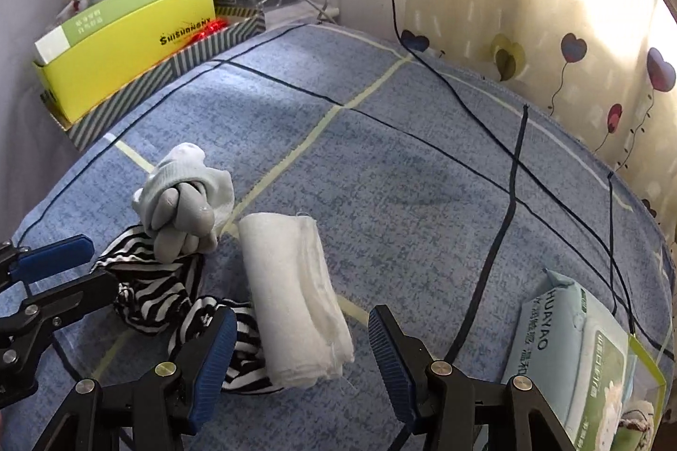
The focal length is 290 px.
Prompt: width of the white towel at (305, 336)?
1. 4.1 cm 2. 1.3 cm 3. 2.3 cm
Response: 1

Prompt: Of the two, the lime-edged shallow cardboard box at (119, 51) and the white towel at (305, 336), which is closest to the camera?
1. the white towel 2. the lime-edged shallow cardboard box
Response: 1

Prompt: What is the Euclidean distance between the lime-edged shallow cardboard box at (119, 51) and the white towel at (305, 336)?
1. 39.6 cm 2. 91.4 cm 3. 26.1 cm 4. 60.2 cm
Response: 1

